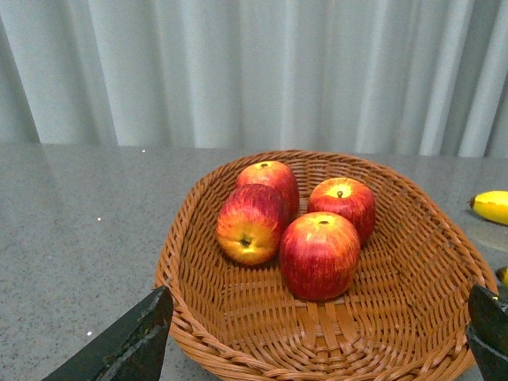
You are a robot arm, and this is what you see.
Planning a pinch grasp on one of the apples: how wide is it?
[A] 63mm [B] 42mm [C] 95mm
[A] 63mm
So how far away from us is the basket in this picture?
[A] 143mm [B] 244mm [C] 416mm
[B] 244mm
From the camera, how far is the apples?
[A] 270mm [B] 488mm
[A] 270mm
